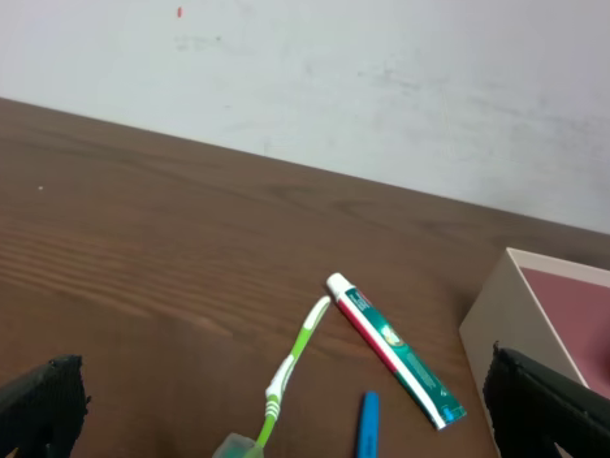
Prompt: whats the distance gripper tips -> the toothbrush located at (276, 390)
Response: 19.7 centimeters

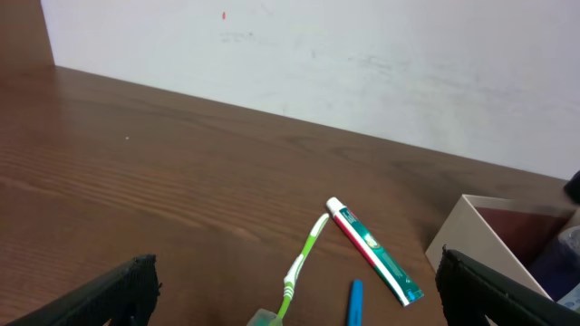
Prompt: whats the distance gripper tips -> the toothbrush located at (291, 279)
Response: 19.7 centimeters

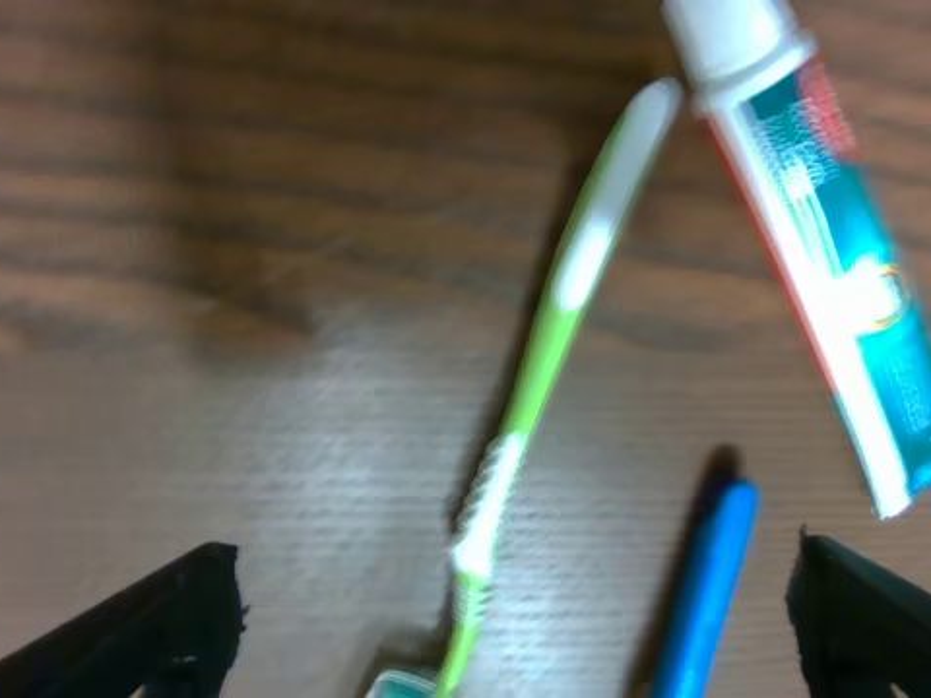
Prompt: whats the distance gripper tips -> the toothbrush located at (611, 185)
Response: 8.2 centimeters

